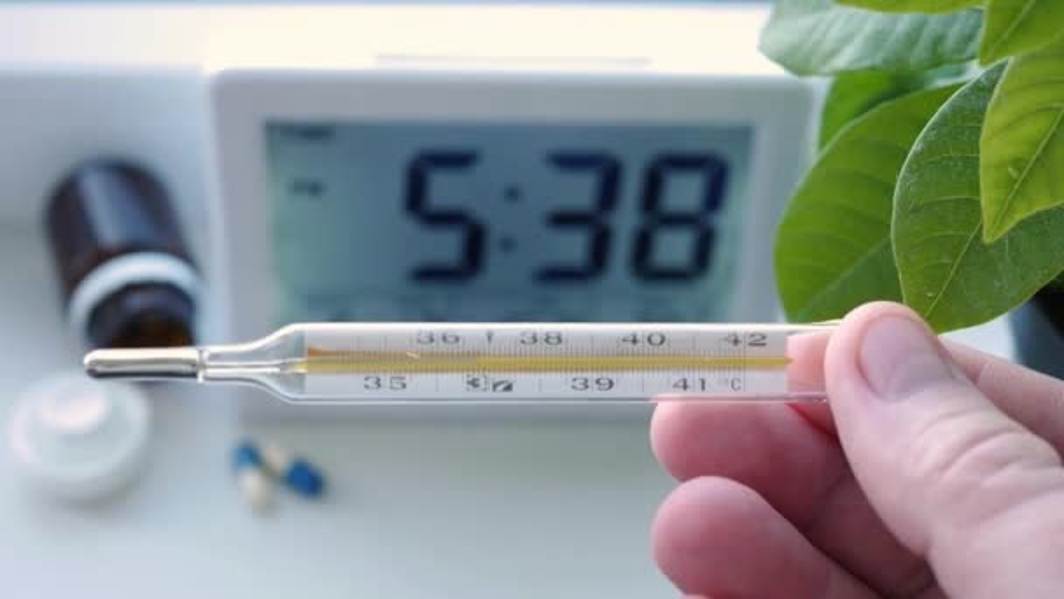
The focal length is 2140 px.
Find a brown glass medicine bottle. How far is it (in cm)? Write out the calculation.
Position in the image: (121, 258)
Edge pixels: (86, 163), (156, 345)
Apparent span = √((156 - 86)² + (345 - 163)²) = 195 px
Actual span ≈ 5.2 cm
Distance = focal length × actual span / apparent span = 2140 × 5.2 / 195 = 57.1 cm
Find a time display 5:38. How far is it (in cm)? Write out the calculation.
Position in the image: (580, 219)
Edge pixels: (408, 212), (713, 216)
Apparent span = √((713 - 408)² + (216 - 212)²) = 305 px
Actual span ≈ 7.8 cm
Distance = focal length × actual span / apparent span = 2140 × 7.8 / 305 = 54.7 cm
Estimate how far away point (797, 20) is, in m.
0.456
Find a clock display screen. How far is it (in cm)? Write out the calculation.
Position in the image: (506, 219)
Edge pixels: (272, 219), (741, 219)
Apparent span = 741 - 272 = 469 px
Actual span ≈ 12.0 cm
Distance = focal length × actual span / apparent span = 2140 × 12.0 / 469 = 54.8 cm
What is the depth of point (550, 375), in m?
0.452
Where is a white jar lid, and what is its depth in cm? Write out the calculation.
Position in the image: (79, 435)
Edge pixels: (9, 435), (147, 435)
Apparent span = 147 - 9 = 138 px
Actual span ≈ 3.5 cm
Distance = focal length × actual span / apparent span = 2140 × 3.5 / 138 = 54.3 cm
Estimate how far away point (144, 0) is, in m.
0.626
